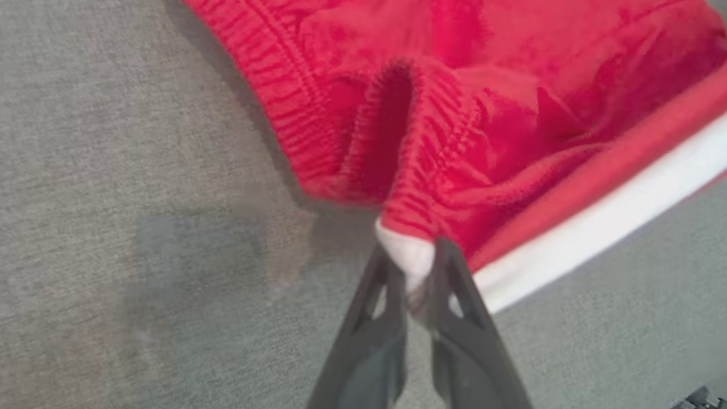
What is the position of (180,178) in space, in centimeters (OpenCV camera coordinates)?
(-5.5, -0.8, 16.0)

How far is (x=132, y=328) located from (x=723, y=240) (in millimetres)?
282

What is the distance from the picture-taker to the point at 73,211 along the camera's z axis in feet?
0.497

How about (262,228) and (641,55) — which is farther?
(641,55)

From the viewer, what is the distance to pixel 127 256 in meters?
0.156

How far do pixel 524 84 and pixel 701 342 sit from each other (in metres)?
0.186

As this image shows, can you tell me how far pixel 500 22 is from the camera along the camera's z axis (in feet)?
0.600

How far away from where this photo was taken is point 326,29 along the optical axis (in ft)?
0.488

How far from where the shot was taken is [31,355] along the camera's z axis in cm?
14.9

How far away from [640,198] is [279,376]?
0.125 m

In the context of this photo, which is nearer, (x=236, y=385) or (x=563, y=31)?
(x=236, y=385)

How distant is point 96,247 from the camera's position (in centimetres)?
15.4

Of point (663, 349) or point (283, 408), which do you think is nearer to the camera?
point (283, 408)

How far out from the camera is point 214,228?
16.3 cm

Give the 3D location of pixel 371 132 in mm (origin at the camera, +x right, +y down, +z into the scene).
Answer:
(2, -20, 139)

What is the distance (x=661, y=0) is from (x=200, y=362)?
239 mm

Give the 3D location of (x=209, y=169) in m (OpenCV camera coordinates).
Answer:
(-0.047, -0.011, 0.163)

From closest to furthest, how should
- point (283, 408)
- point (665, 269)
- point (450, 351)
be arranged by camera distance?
point (450, 351) < point (283, 408) < point (665, 269)

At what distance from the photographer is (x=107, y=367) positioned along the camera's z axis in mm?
155

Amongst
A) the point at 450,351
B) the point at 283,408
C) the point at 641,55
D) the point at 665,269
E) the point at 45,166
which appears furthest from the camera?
the point at 665,269

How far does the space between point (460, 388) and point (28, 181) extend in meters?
0.135

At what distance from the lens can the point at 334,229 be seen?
0.177 meters
